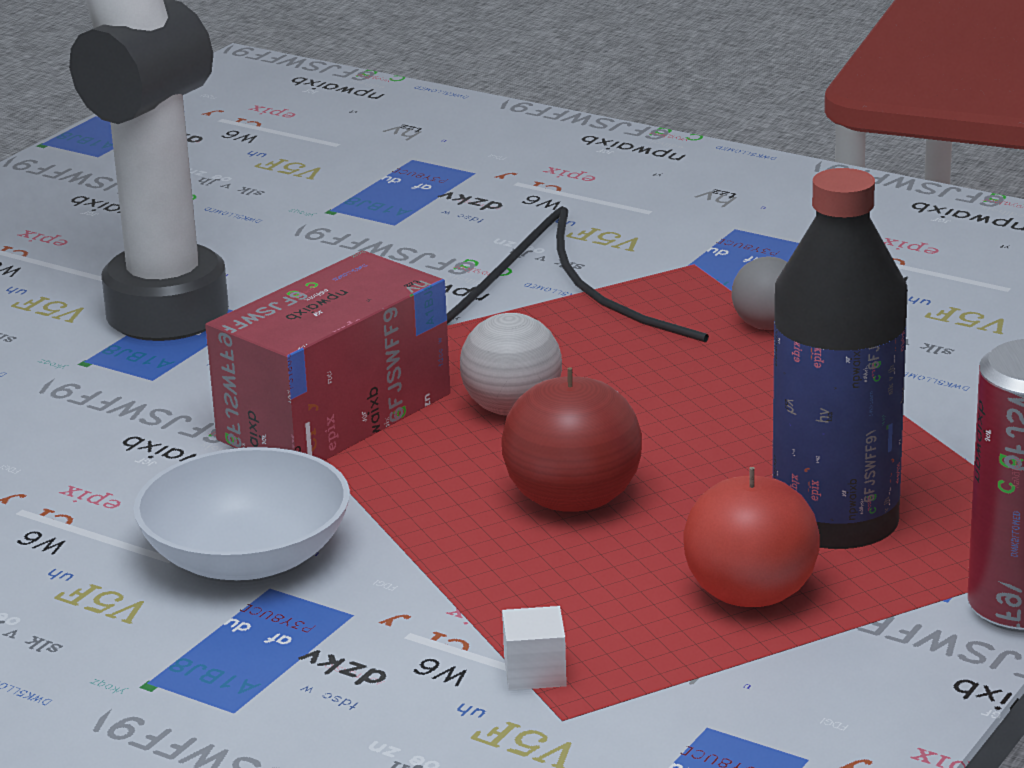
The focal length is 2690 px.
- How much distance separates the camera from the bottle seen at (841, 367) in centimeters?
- Around 131 cm.
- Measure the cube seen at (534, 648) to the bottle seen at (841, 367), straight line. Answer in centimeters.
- Around 21 cm.
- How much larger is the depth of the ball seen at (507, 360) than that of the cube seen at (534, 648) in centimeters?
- Around 22 cm.
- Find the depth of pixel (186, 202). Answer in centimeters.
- Around 158 cm.
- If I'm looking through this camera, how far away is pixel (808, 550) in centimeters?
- Around 129 cm.
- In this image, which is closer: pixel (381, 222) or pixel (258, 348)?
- Pixel (258, 348).
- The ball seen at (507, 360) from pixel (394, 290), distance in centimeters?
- Around 7 cm.
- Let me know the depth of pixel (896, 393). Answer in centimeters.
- Around 133 cm.
